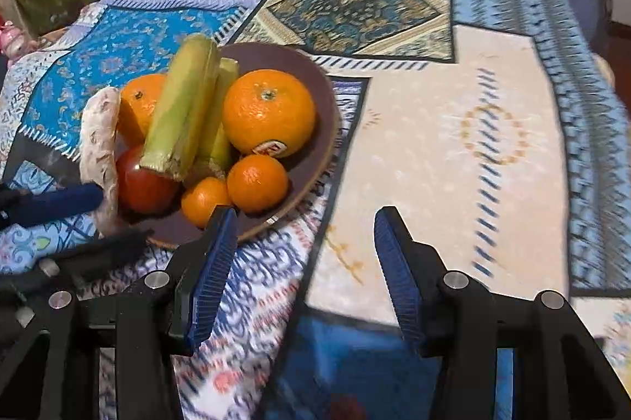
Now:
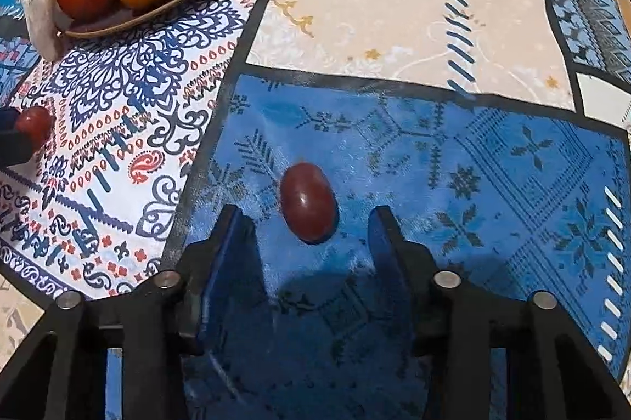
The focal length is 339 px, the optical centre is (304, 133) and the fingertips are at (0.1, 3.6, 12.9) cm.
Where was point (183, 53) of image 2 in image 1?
[251, 288]
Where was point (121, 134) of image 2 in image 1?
[203, 351]
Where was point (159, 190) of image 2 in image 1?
[239, 398]
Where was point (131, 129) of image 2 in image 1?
[212, 349]
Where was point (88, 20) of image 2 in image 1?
[151, 215]
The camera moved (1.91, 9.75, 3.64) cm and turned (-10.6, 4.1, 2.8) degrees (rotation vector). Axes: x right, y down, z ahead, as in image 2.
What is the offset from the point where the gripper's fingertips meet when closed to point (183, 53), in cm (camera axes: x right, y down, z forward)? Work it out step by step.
Same point in image 1: (251, 288)
Lens distortion: too large to triangulate
Depth ~ 15.8 cm
Right of the camera ~ -6.0 cm
Down from the camera ~ -4.0 cm
Offset = (right, down, depth) - fingertips = (-6.0, -4.0, 15.8) - (0.1, 3.6, 12.9) = (-6.1, -7.6, 2.9) cm
If I closed now, would that point be between the fingertips? no
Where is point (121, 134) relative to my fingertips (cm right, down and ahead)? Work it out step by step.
Same point in image 1: (203, 351)
Lens distortion: too large to triangulate
Depth ~ 14.1 cm
Right of the camera ~ -8.5 cm
Down from the camera ~ 0.0 cm
Offset = (right, down, depth) - fingertips = (-8.5, 0.0, 14.1) - (0.1, 3.6, 12.9) = (-8.6, -3.6, 1.2) cm
If I closed now, would that point be between the fingertips? no
